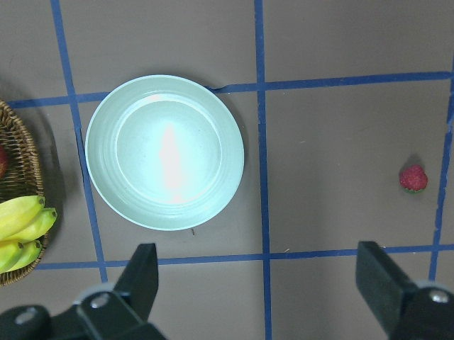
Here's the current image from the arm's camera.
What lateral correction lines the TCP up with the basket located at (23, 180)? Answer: Left: 294 millimeters
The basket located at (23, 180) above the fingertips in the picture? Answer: Yes
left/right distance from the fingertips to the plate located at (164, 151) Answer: Left: 105 millimeters
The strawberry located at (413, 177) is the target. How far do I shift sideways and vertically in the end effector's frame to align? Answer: Right: 209 millimeters, down: 24 millimeters
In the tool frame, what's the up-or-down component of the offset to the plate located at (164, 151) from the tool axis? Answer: Up: 5 millimeters
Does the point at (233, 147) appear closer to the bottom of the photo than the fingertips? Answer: No
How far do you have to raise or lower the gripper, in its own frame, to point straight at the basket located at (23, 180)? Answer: Down: 34 millimeters
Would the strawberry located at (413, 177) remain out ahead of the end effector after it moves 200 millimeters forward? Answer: Yes
